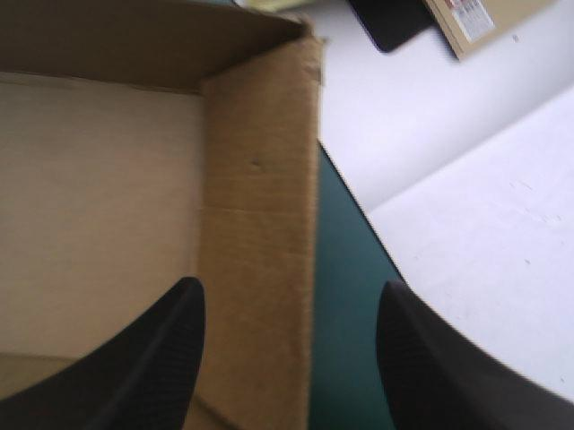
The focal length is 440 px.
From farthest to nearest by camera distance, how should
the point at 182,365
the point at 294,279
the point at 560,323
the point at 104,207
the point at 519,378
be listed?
1. the point at 560,323
2. the point at 104,207
3. the point at 294,279
4. the point at 182,365
5. the point at 519,378

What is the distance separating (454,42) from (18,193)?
13.78 inches

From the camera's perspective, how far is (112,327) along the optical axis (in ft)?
0.910

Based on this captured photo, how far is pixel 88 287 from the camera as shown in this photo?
27.8 cm

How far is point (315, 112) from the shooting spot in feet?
0.622

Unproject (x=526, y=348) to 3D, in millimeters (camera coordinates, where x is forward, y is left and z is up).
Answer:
(363, -195, -126)

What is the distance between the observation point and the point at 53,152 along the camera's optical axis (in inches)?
11.00

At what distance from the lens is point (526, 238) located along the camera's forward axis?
1.218 ft

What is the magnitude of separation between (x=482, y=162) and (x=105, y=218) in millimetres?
299

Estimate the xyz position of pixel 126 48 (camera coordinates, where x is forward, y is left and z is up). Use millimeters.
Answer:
(228, 81, 74)

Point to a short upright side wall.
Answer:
[261,225]

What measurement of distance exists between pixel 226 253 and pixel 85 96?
0.138m

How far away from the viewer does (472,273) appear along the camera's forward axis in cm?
37.0

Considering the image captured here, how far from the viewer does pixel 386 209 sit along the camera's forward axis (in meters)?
0.372

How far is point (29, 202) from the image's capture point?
27.6 cm

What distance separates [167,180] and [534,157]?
0.302 meters

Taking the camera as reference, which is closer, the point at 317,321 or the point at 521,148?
the point at 317,321

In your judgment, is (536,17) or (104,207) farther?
(536,17)

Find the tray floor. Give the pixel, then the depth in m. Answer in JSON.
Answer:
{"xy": [100, 206], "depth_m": 0.279}
